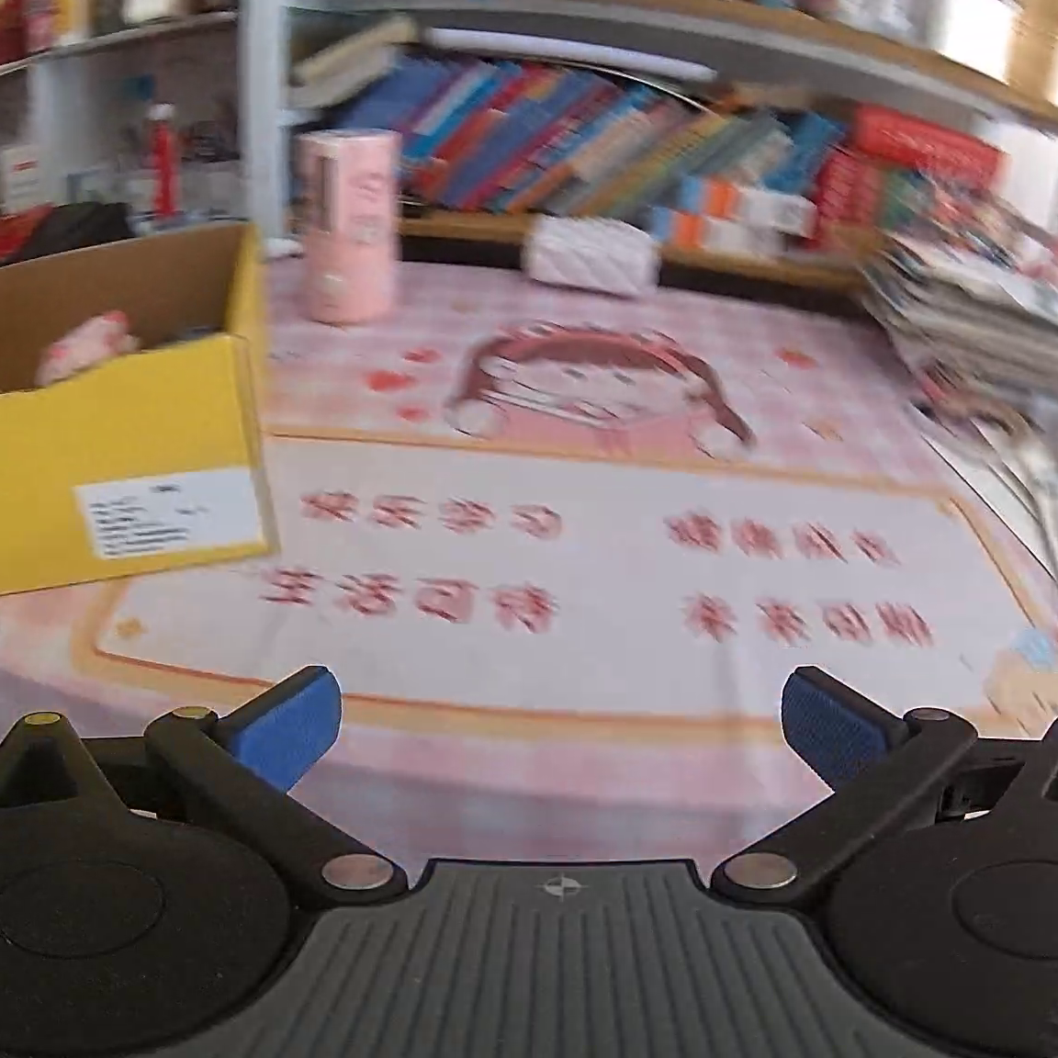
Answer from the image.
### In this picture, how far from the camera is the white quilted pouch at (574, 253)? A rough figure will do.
Around 0.63 m

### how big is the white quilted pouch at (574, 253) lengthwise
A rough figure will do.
Around 0.13 m

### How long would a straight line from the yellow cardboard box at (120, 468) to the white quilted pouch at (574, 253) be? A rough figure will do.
Around 0.48 m

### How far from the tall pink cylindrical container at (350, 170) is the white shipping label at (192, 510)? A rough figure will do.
Around 0.33 m

